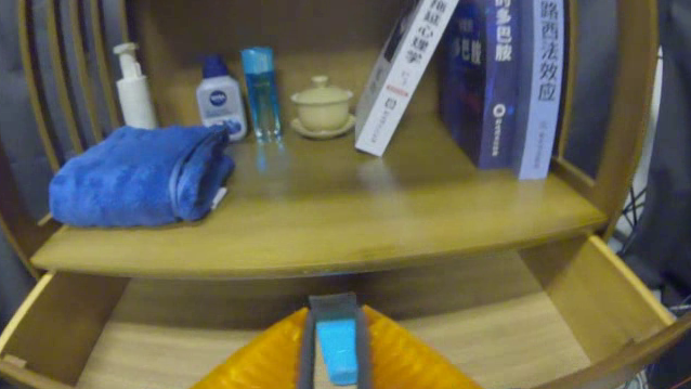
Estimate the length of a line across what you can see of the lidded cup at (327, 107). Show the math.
Actual size ~ 7.1 cm
Endpoints: (294, 107), (350, 107)
Apparent size = 350 - 294 = 56 px
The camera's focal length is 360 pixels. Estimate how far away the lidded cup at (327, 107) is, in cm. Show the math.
Distance from the camera = focal length * actual size / apparent size = 360 * 7.1 / 56 = 45.6 cm
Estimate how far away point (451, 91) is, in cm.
42.7
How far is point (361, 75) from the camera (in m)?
0.52
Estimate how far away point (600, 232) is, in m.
0.25
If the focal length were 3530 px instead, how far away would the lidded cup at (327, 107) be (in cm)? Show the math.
Distance from the camera = focal length * actual size / apparent size = 3530 * 7.1 / 56 = 447.6 cm
